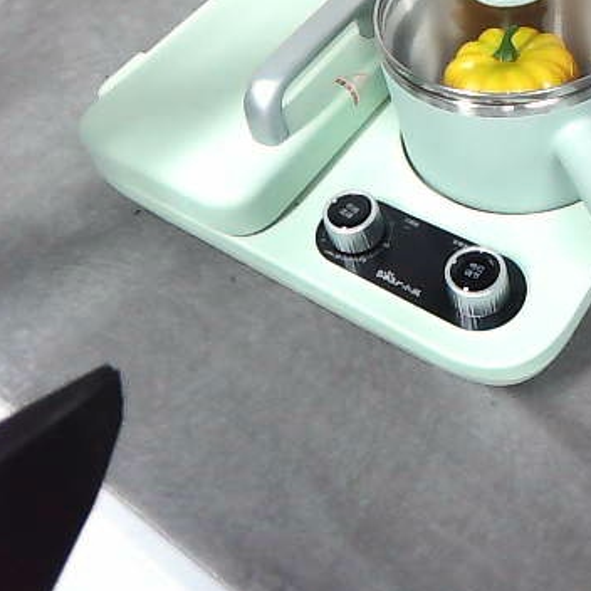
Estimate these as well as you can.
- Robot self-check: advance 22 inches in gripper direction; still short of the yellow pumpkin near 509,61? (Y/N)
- N
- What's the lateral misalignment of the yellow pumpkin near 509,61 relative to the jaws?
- right: 64 millimeters
